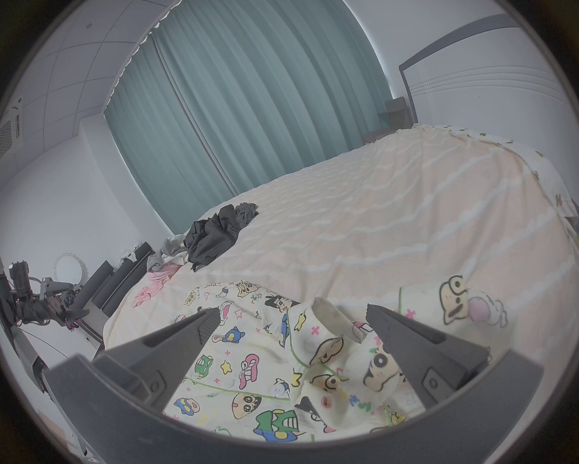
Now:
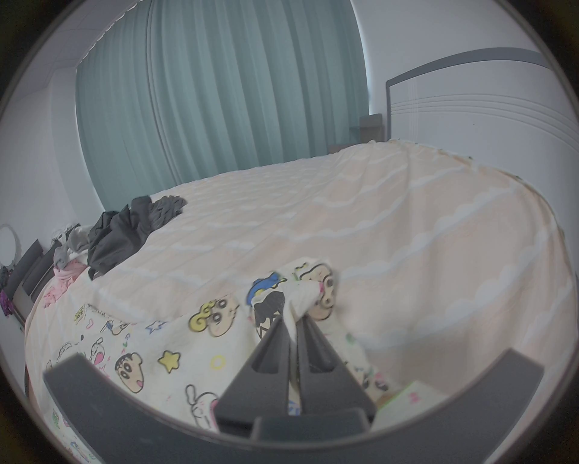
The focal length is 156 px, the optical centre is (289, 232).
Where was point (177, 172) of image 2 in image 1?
[232, 185]
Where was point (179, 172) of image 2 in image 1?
[234, 184]
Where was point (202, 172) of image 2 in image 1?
[254, 181]
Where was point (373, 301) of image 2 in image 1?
[405, 233]
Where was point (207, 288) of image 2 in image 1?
[310, 246]
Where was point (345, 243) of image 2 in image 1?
[388, 209]
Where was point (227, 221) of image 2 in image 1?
[303, 211]
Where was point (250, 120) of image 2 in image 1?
[288, 128]
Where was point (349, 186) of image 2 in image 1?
[386, 173]
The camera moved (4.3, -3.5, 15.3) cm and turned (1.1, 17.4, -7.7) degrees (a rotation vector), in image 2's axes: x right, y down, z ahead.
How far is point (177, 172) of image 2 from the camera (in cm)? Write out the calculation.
In image 1: (232, 185)
Lens distortion: too large to triangulate
Depth ≈ 121.6 cm
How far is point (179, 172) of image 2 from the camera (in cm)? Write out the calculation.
In image 1: (234, 184)
Lens distortion: too large to triangulate
Depth ≈ 121.4 cm
